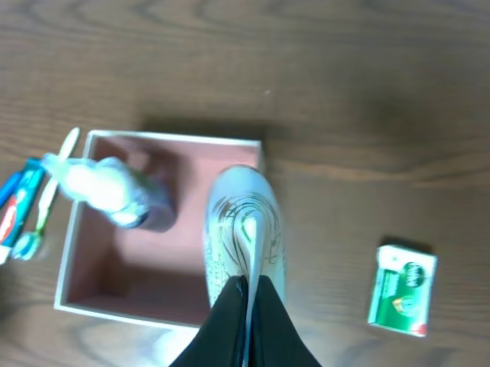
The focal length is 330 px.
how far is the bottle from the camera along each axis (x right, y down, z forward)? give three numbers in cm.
-11.7, 1.0, 31.5
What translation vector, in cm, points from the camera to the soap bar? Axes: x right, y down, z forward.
17.5, 9.1, 35.9
